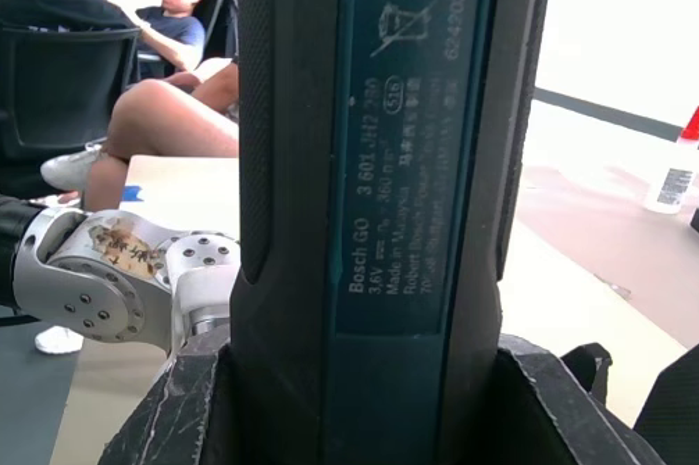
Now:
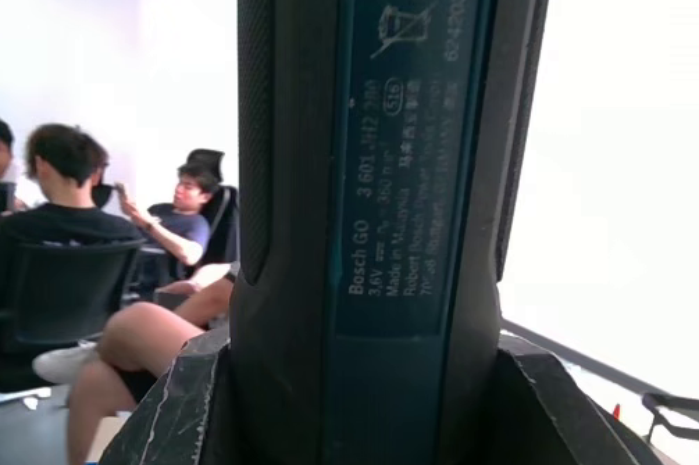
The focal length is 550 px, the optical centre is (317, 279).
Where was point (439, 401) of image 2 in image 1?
on the gripper
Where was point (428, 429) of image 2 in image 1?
on the gripper
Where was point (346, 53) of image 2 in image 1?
on the gripper
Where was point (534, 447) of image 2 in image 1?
on the gripper
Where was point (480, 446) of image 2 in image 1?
on the gripper
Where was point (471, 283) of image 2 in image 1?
on the gripper
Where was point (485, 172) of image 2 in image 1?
on the gripper
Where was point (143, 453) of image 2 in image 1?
on the gripper
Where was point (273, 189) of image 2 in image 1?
on the gripper
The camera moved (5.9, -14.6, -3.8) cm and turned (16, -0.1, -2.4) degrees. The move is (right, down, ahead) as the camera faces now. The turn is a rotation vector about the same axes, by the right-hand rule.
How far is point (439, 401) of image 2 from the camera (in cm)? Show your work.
Match in image 1: it moves with the camera, so can't triangulate
Depth: about 6.9 cm
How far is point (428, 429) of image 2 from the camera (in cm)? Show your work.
Match in image 1: it moves with the camera, so can't triangulate
Depth: about 7.0 cm
